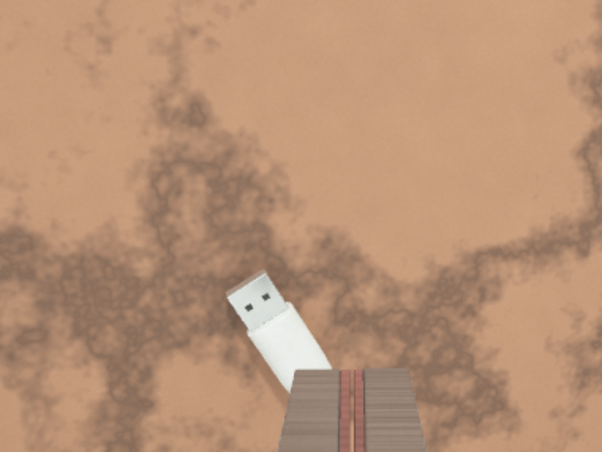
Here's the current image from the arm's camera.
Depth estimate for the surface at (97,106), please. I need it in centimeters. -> 21.1
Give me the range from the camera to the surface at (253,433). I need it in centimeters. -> 24.2
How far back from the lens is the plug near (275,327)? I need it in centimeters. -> 22.4
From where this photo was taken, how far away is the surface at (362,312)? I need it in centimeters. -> 23.8
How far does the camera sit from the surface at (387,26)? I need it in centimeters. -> 21.8
